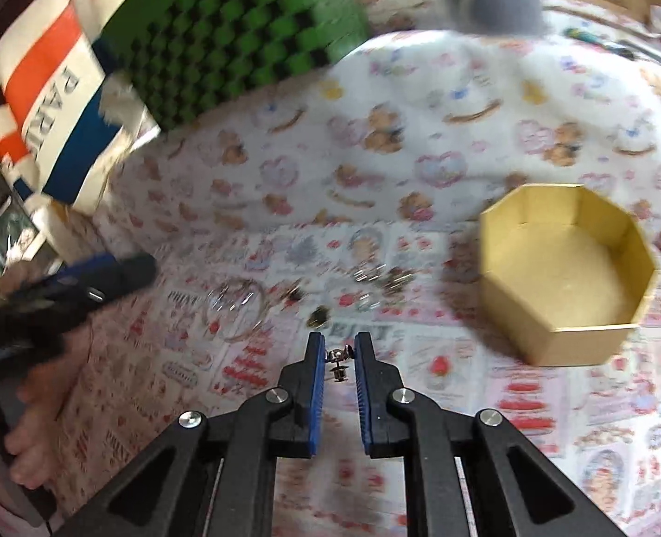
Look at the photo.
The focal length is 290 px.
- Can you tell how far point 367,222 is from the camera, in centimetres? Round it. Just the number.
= 25
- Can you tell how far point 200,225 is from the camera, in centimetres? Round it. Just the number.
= 33
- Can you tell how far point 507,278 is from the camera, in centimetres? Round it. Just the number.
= 16
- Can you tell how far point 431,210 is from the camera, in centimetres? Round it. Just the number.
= 22
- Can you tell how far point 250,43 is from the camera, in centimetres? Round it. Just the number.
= 13
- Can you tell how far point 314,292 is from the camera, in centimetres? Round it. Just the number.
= 21
